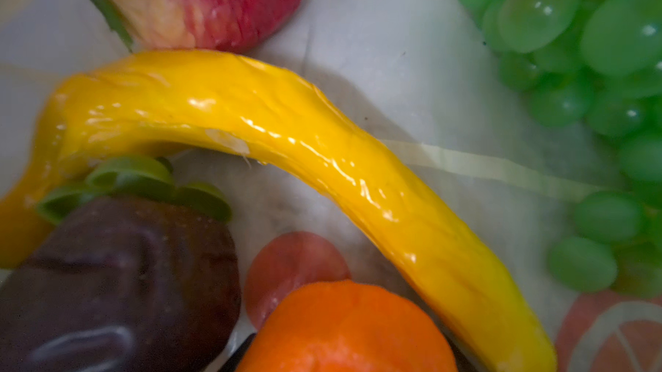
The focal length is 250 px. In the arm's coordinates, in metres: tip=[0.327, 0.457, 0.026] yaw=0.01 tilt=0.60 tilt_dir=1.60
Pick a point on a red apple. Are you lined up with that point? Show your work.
Red apple: at (206, 13)
Where the gripper would land if lowered vertically: (348, 346)
Offset right in the image ≈ -0.044 m
Offset up in the image ≈ 0.103 m
Image right, in the arm's axes = (cos(yaw), sin(yaw)) = (cos(0.01), sin(0.01)) = (1.000, 0.010)
Image up, in the arm's axes = (-sin(yaw), cos(yaw)) = (-0.010, 1.000)
Move = offset right × image right + offset up × image up = -0.044 × (1.000, 0.010) + 0.103 × (-0.010, 1.000) = (-0.045, 0.103) m
Target = tip + move = (0.327, 0.457) + (-0.045, 0.103) = (0.282, 0.560) m
Distance to move = √((-0.045)² + 0.103²) = 0.112 m
Lined up (within 0.02 m)? 0.112 ≥ 0.02, so no
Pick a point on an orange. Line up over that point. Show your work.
Orange: at (343, 352)
Where the gripper would land if lowered vertically: (348, 346)
Offset right in the image ≈ -0.001 m
Offset up in the image ≈ 0.014 m (measured parallel to the ground, though from here the point appears below the landing spot)
Image right, in the arm's axes = (cos(yaw), sin(yaw)) = (cos(0.01), sin(0.01)) = (1.000, 0.010)
Image up, in the arm's axes = (-sin(yaw), cos(yaw)) = (-0.010, 1.000)
Move = offset right × image right + offset up × image up = -0.001 × (1.000, 0.010) + 0.014 × (-0.010, 1.000) = (-0.001, 0.014) m
Target = tip + move = (0.327, 0.457) + (-0.001, 0.014) = (0.326, 0.471) m
Distance to move = √((-0.001)² + 0.014²) = 0.014 m
Lined up already (within 0.02 m)? 0.014 < 0.02, so yes
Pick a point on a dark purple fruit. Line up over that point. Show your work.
Dark purple fruit: at (114, 284)
Where the gripper would land if lowered vertically: (348, 346)
Offset right in the image ≈ -0.048 m
Offset up in the image ≈ 0.029 m
Image right, in the arm's axes = (cos(yaw), sin(yaw)) = (cos(0.01), sin(0.01)) = (1.000, 0.010)
Image up, in the arm's axes = (-sin(yaw), cos(yaw)) = (-0.010, 1.000)
Move = offset right × image right + offset up × image up = -0.048 × (1.000, 0.010) + 0.029 × (-0.010, 1.000) = (-0.048, 0.029) m
Target = tip + move = (0.327, 0.457) + (-0.048, 0.029) = (0.279, 0.486) m
Distance to move = √((-0.048)² + 0.029²) = 0.056 m
Lined up already (within 0.02 m)? 0.056 ≥ 0.02, so no
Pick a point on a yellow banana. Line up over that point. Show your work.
Yellow banana: at (305, 150)
Where the gripper would land if lowered vertically: (348, 346)
Offset right in the image ≈ -0.012 m
Offset up in the image ≈ 0.062 m
Image right, in the arm's axes = (cos(yaw), sin(yaw)) = (cos(0.01), sin(0.01)) = (1.000, 0.010)
Image up, in the arm's axes = (-sin(yaw), cos(yaw)) = (-0.010, 1.000)
Move = offset right × image right + offset up × image up = -0.012 × (1.000, 0.010) + 0.062 × (-0.010, 1.000) = (-0.013, 0.062) m
Target = tip + move = (0.327, 0.457) + (-0.013, 0.062) = (0.314, 0.519) m
Distance to move = √((-0.013)² + 0.062²) = 0.063 m
Lined up already (within 0.02 m)? 0.063 ≥ 0.02, so no
